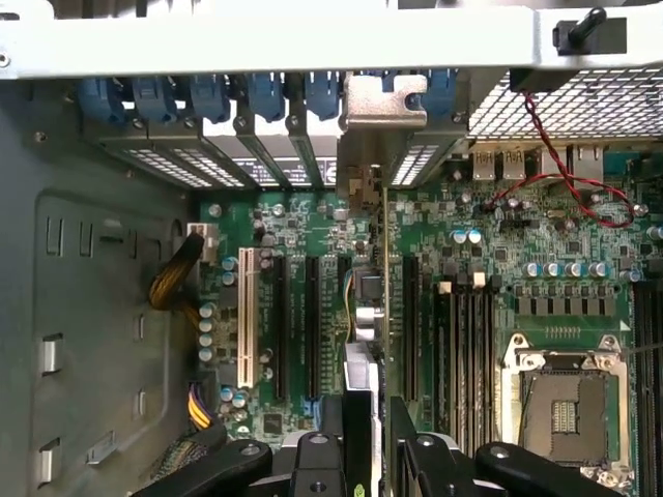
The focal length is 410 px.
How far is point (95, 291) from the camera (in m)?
0.171
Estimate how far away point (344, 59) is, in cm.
11.3
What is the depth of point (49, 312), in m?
0.144
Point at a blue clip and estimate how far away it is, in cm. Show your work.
Position in the image: (212, 98)
Edges: (192, 101), (227, 96)
Size in the image = √((227 − 192)² + (101 − 96)²) = 35 px
Real size ≈ 1.2 cm
Distance = focal length × real size ÷ size in the image = 410 × 1.2 ÷ 35 = 14.1 cm
